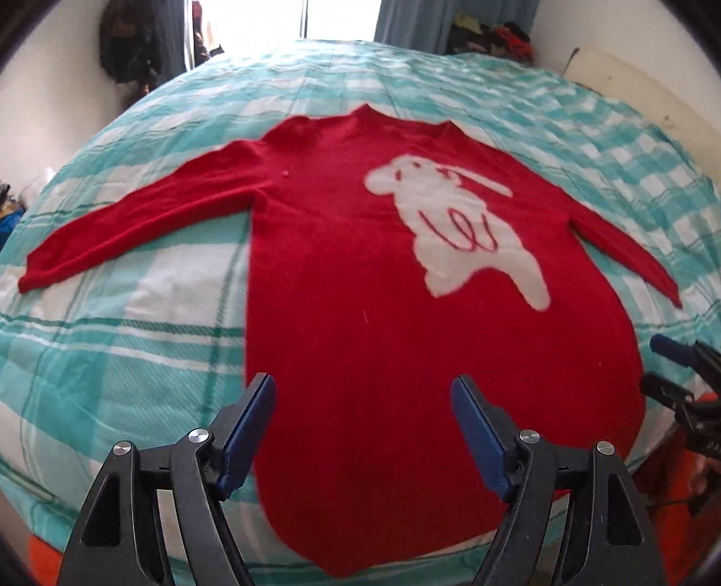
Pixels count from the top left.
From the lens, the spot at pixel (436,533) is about 10.2cm away.
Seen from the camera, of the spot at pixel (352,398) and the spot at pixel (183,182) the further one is the spot at pixel (183,182).
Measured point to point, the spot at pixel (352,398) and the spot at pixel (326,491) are 4.9cm apart.
